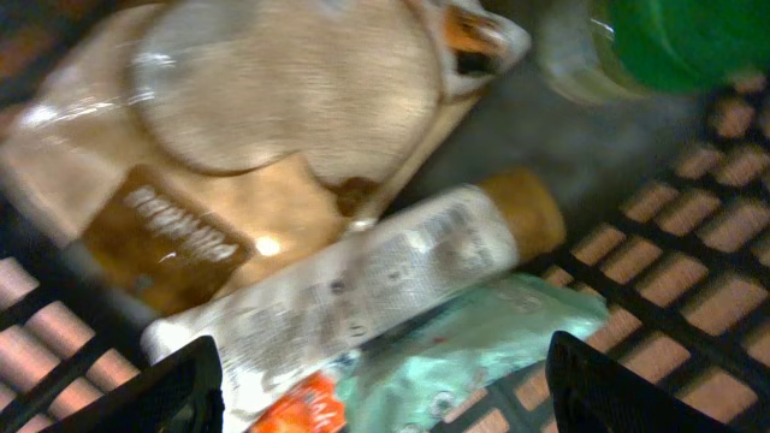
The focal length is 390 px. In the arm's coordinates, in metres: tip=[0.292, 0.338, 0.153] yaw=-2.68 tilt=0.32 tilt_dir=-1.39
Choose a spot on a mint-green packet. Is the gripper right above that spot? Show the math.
Mint-green packet: at (485, 338)
Spot straight below the gripper: (367, 260)
Offset right in the picture ≈ 0.048 m
Offset up in the picture ≈ -0.026 m
Picture right, in the arm's axes = (cos(yaw), sin(yaw)) = (cos(-2.68), sin(-2.68)) = (-0.895, -0.445)
Picture up, in the arm's axes = (-sin(yaw), cos(yaw)) = (0.445, -0.895)
Move = offset right × picture right + offset up × picture up = 0.048 × (-0.895, -0.445) + (-0.026) × (0.445, -0.895) = (-0.055, 0.002) m
Goal = tip + move = (0.292, 0.338) + (-0.055, 0.002) = (0.237, 0.340) m
Length of the move = √((-0.055)² + 0.002²) = 0.055 m
Lined up (within 0.02 m)? 0.055 ≥ 0.02, so no
